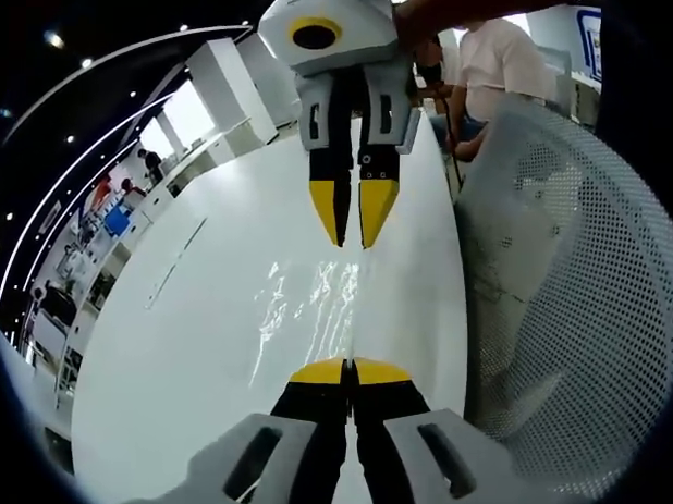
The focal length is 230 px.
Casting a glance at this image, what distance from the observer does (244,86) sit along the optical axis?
123.30 inches

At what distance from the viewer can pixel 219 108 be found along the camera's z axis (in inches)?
125.20

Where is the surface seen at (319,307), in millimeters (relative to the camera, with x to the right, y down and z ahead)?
(-19, 61, 248)

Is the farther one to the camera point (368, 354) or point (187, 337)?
point (187, 337)

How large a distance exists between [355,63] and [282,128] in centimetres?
491.1

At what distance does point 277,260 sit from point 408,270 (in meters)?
0.188

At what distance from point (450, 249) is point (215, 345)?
31.9 centimetres

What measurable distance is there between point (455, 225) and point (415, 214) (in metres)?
0.058

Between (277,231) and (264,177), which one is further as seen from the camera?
(264,177)

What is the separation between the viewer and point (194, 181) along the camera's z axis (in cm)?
114.0

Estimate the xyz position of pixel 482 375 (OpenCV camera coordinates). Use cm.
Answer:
(12.5, 10.7, 14.8)

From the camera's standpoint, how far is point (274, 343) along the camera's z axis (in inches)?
9.26

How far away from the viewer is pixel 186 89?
3.273 metres

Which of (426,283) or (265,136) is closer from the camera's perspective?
(426,283)

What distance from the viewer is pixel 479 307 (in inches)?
7.53

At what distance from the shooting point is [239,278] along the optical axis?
1.101 feet

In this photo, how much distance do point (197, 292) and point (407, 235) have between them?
0.359 metres

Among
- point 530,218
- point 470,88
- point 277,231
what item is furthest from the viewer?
point 470,88

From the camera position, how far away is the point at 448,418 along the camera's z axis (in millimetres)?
49

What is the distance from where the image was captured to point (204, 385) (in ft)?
0.724

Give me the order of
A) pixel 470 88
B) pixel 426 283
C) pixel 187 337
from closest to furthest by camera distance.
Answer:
pixel 426 283, pixel 187 337, pixel 470 88

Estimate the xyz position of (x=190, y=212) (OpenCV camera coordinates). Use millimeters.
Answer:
(-532, -141, 707)

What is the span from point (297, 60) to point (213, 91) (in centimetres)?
447.7
